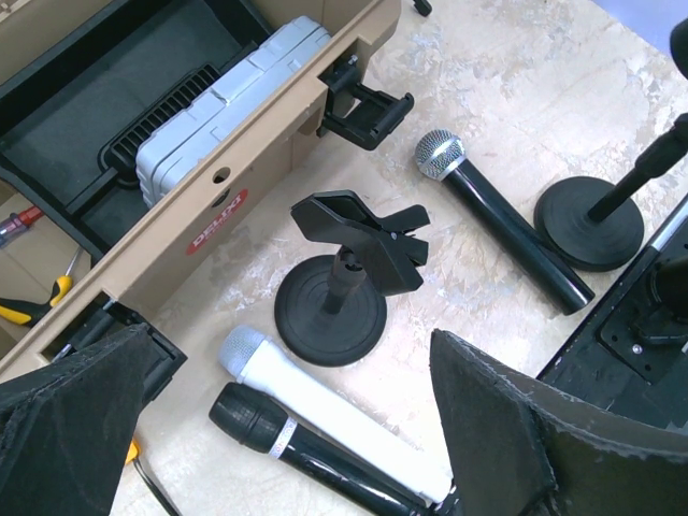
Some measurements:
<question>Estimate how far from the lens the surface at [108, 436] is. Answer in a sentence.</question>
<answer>Seen from the camera, the surface at [108, 436] lies at a depth of 11cm.</answer>
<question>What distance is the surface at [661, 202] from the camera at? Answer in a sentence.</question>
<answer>Seen from the camera, the surface at [661, 202] lies at a depth of 54cm.</answer>
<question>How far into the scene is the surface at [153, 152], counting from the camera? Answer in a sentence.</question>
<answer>The estimated depth of the surface at [153, 152] from the camera is 32cm.</answer>
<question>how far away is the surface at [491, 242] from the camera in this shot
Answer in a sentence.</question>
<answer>The surface at [491, 242] sits 50cm from the camera.</answer>
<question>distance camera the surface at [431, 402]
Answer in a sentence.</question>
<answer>Along the camera's viewing axis, the surface at [431, 402] is 44cm out.</answer>
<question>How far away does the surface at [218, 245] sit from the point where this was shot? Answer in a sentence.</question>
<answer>The scene depth at the surface at [218, 245] is 47cm.</answer>
